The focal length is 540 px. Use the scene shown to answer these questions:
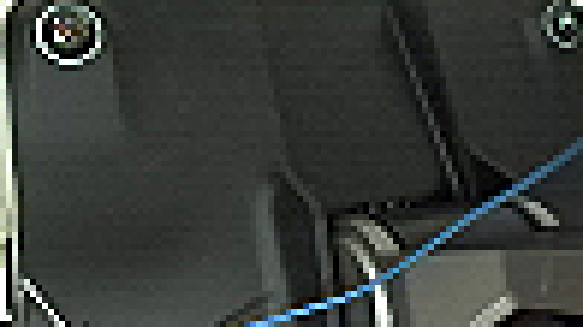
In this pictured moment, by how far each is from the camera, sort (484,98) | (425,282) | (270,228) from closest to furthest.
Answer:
(425,282) < (270,228) < (484,98)

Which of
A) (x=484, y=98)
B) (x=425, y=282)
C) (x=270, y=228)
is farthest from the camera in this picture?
(x=484, y=98)

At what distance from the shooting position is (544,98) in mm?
611

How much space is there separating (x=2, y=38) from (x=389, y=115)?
368 millimetres

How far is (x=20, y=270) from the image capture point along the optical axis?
383 millimetres

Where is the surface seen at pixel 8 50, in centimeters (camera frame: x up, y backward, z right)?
(9.0, -41.2, -22.5)

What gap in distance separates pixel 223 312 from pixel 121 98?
7.54 inches

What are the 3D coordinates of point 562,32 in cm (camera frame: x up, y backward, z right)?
(14.9, -63.6, 30.5)

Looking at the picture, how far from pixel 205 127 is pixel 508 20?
0.38 m

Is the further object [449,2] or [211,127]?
[449,2]

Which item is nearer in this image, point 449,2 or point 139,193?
point 139,193

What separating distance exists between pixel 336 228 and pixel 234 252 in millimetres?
83

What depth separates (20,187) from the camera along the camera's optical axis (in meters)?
0.40

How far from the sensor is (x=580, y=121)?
62.4cm

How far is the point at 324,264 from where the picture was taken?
0.41m

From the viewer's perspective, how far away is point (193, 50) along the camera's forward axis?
46.8 centimetres

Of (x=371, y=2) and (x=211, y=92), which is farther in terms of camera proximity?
(x=371, y=2)

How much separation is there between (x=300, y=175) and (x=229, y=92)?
10.3 cm

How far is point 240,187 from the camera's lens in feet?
1.47

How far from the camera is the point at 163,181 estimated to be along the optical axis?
1.414 feet

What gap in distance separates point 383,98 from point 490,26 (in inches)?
5.89

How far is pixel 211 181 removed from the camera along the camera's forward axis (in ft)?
1.45

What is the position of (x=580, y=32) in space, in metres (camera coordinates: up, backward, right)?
(0.151, -0.648, 0.331)
